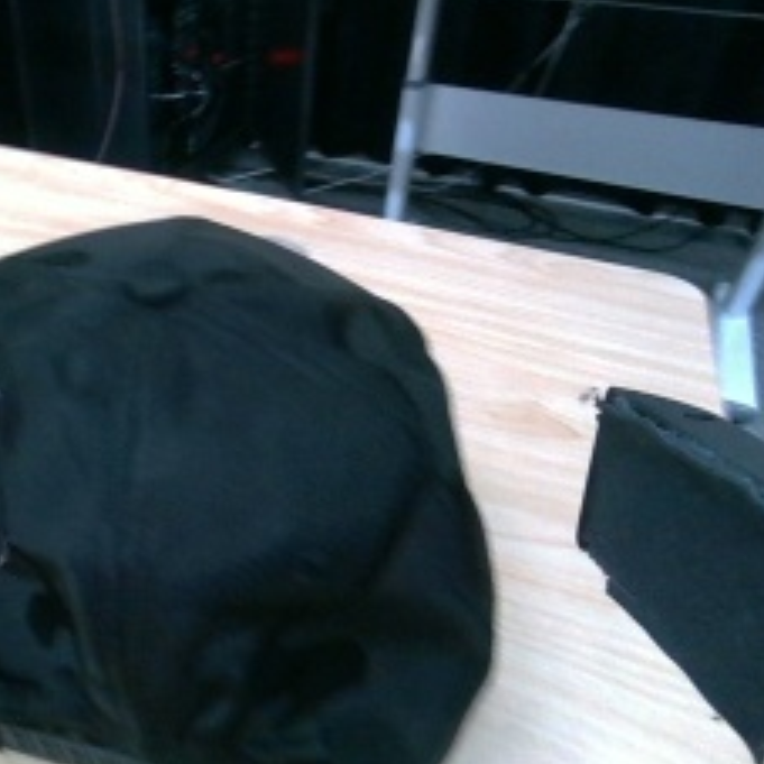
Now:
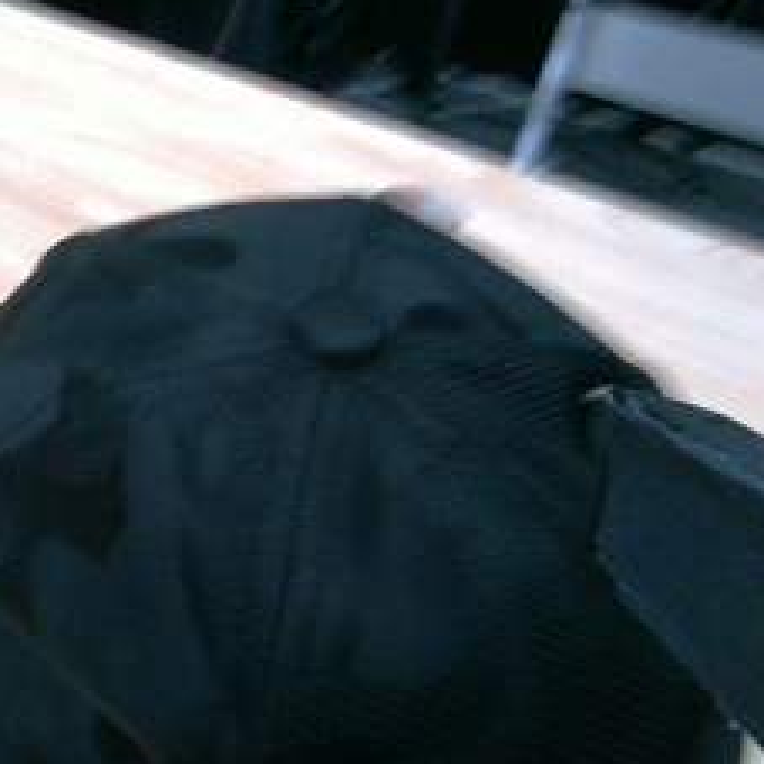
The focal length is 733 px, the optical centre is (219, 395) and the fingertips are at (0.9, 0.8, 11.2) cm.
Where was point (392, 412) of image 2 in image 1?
[197, 329]
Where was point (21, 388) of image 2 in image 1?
out of view
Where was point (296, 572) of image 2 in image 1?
[139, 430]
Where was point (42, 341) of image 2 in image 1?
out of view
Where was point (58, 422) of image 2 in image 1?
out of view
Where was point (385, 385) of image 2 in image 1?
[191, 313]
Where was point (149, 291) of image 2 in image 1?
[28, 285]
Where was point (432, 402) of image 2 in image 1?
[226, 322]
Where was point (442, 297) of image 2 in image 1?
[234, 264]
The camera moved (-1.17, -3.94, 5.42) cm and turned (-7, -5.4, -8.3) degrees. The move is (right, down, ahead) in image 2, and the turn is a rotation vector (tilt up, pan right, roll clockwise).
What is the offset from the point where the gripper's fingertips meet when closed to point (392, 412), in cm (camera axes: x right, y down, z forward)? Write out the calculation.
Match in image 1: (197, 329)
Lens distortion: small
Corrected for the turn = (197, 329) rotated by (7, 5.4, 8.3) degrees = (283, 240)
Shift in y = 240 − 412 = -172 px
Pixels from centre = 240 − 395 = -155 px
Depth = (focal length × move down − pixels from centre × move ahead) / shift = (733 × (-3.94) − (-155) × 5.42) / (-172) = (-2888.02 − (-840.1)) / (-172) = -2047.92 / (-172) = 11.9 cm
Right of the camera = (x − centre x) × depth / focal length = (392 − 219) × 11.9 / 733 = 2.8 cm
Down from the camera = (y − centre y) × depth / focal length = (412 − 395) × 11.9 / 733 = 0.3 cm
Offset = (right, down, depth) − fingertips = (2.8, 0.3, 11.9) − (0.9, 0.8, 11.2) = (1.9, -0.5, 0.7) cm
Would closing now pinch that exact spot? maybe
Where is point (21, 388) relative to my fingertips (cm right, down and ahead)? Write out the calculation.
Match in image 1: out of view, so can't triangulate
Estimated depth ≈ 12.7 cm
Right of the camera = (x − centre x) × depth / focal length = (21 − 219) × 12.7 / 733 = -3.4 cm
Down from the camera = (y − centre y) × depth / focal length = (388 − 395) × 12.7 / 733 = -0.1 cm
Offset = (right, down, depth) − fingertips = (-3.4, -0.1, 12.7) − (0.9, 0.8, 11.2) = (-4.3, -0.9, 1.5) cm
Would closing now pinch that exact spot? no
